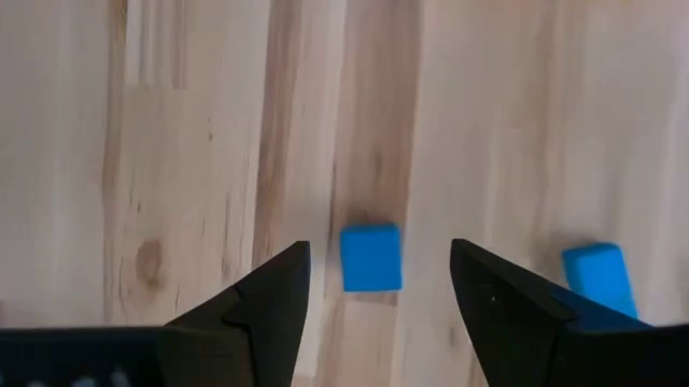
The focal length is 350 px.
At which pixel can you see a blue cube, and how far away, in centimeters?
(371,258), 17.4 centimeters

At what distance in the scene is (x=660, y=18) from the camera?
7.26 inches

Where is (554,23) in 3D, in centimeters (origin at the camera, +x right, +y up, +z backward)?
(11.1, 9.4, -18.9)

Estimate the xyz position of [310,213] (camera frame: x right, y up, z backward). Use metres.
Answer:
(-0.024, -0.011, -0.205)

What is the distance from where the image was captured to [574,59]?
18.9 cm

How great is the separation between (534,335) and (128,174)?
0.23 m

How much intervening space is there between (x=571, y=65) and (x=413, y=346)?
0.594ft

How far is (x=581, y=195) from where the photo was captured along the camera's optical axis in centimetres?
19.2

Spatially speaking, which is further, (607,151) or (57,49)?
(57,49)

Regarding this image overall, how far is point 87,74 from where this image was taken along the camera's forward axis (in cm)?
21.3

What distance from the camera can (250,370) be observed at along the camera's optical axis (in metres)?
0.06

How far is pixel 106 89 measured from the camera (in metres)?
0.21

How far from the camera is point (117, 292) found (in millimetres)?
218

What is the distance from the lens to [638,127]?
0.19m

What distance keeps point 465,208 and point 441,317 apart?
0.07 meters

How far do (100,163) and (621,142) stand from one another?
304 mm

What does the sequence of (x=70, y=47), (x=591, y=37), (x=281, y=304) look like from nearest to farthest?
(x=281, y=304) < (x=591, y=37) < (x=70, y=47)

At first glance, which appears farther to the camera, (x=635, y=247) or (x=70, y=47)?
(x=70, y=47)
